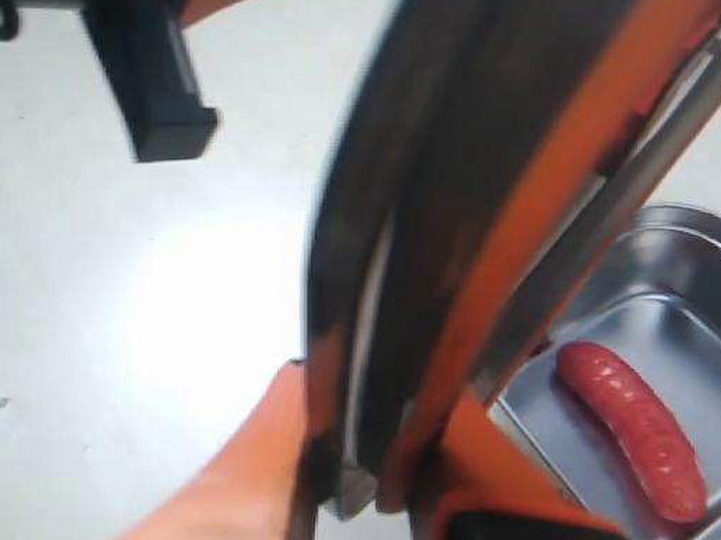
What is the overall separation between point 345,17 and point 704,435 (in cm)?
44.8

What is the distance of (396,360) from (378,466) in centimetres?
1.7

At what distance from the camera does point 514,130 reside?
6.2 cm

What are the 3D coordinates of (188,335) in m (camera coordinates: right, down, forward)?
(-0.103, 0.039, 0.418)

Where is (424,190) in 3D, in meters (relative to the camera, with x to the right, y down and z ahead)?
(0.006, -0.008, 0.067)

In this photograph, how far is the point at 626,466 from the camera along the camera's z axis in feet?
1.101

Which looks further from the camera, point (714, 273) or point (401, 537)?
point (714, 273)

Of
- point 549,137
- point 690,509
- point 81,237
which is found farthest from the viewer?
point 81,237

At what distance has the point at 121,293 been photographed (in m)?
0.446

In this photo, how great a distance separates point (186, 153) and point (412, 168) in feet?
0.462

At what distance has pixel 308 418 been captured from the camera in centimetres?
9.2

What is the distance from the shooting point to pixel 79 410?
0.398 meters

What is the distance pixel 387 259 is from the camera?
7.3 cm

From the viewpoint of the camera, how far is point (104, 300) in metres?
0.445

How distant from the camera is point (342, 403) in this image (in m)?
0.088

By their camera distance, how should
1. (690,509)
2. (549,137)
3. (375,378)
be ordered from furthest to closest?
1. (690,509)
2. (375,378)
3. (549,137)

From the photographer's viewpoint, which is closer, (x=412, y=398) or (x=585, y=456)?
(x=412, y=398)

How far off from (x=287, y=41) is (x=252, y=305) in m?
0.282

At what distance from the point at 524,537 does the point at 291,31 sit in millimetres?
599

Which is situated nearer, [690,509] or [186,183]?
[690,509]

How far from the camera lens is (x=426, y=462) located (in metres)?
0.086

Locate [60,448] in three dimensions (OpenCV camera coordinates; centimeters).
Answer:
(-16.1, 9.6, 38.5)

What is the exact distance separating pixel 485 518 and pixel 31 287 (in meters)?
0.453
